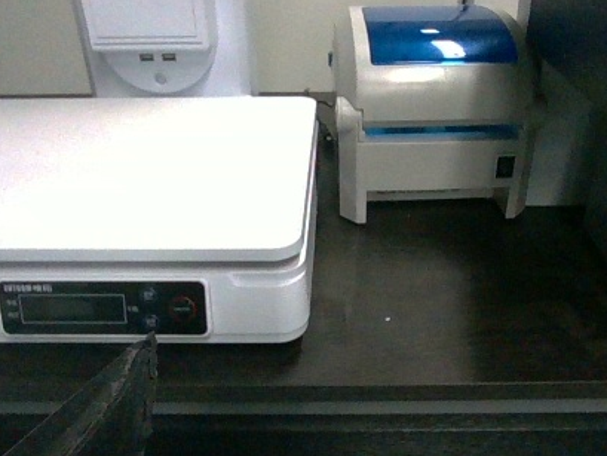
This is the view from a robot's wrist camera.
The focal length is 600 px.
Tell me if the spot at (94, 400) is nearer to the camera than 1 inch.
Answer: nope
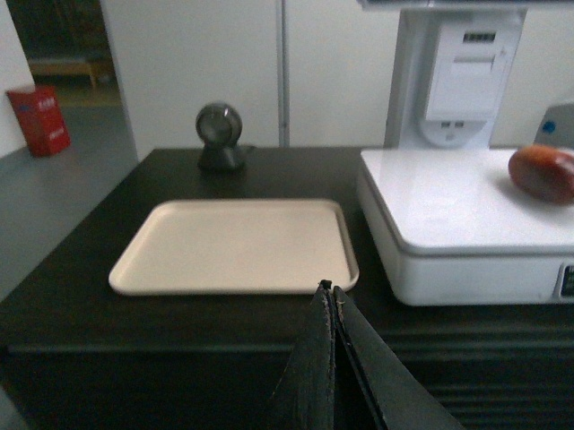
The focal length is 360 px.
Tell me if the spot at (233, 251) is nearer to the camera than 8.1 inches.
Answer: nope
